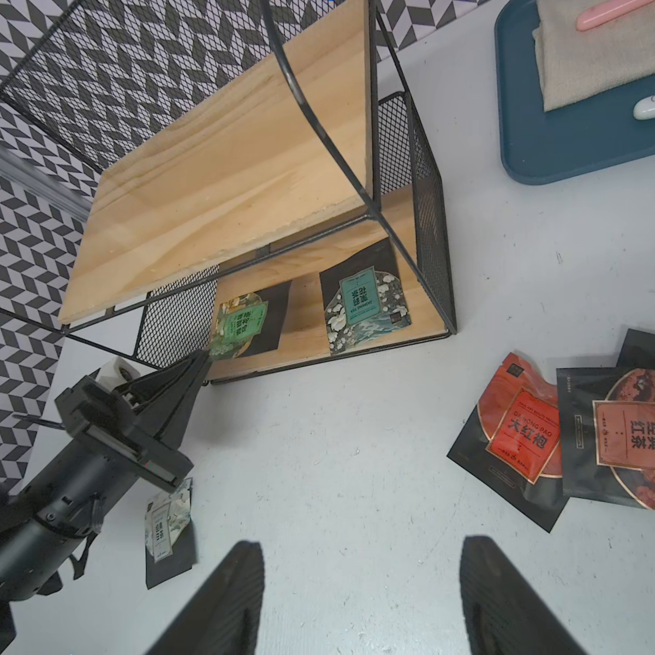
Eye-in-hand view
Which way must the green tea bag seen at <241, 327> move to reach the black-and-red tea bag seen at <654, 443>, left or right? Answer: right
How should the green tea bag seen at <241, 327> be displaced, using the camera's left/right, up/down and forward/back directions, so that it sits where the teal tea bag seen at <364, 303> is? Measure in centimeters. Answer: right 12.9, then up 1.8, then back 7.1
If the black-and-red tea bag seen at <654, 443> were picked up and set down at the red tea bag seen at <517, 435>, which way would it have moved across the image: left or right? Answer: left
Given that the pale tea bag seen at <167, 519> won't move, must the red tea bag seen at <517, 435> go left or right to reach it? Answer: left
